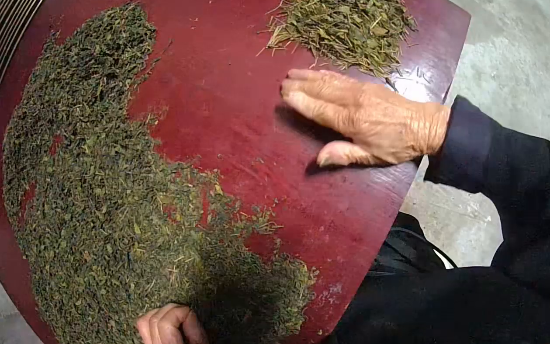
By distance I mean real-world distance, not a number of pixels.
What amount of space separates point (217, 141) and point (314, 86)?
11.8 cm

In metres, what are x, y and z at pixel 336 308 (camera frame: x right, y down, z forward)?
(0.063, 0.149, 0.260)

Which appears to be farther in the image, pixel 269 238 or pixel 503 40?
pixel 503 40

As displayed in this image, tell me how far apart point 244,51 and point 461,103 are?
243mm

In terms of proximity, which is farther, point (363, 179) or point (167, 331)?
point (363, 179)

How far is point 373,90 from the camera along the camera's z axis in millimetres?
230

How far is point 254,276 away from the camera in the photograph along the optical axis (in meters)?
0.27

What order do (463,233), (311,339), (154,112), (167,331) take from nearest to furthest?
1. (167,331)
2. (311,339)
3. (154,112)
4. (463,233)

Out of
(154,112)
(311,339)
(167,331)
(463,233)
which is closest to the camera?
(167,331)

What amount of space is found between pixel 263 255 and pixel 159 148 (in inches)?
6.68

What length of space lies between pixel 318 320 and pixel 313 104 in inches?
8.92

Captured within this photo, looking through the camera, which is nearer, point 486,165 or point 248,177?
point 486,165

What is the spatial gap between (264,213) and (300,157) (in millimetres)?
68

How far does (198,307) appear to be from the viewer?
26.1cm

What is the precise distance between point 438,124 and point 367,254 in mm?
150

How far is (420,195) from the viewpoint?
2.573ft

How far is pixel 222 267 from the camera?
10.68 inches

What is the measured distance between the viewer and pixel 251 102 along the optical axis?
0.937ft

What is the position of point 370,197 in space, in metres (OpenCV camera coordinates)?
(0.097, 0.026, 0.261)

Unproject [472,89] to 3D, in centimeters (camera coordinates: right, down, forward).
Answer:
(72.2, -32.2, 76.9)

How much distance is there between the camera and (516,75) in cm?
75.4

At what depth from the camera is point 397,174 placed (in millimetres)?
258

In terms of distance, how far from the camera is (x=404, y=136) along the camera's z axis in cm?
21.7
